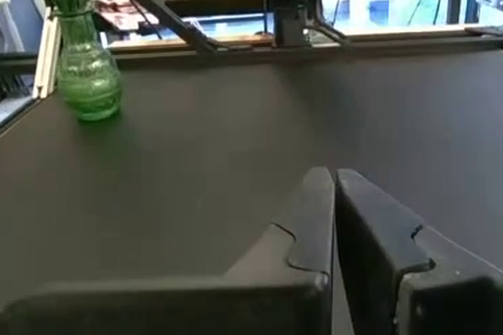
Operator: How much length does the vase at x=87, y=73 have? Answer in meters.
Robot: 0.132 metres
Operator: How far back from the lens is the vase at x=87, y=73? Answer in meters.
Robot: 0.524 metres
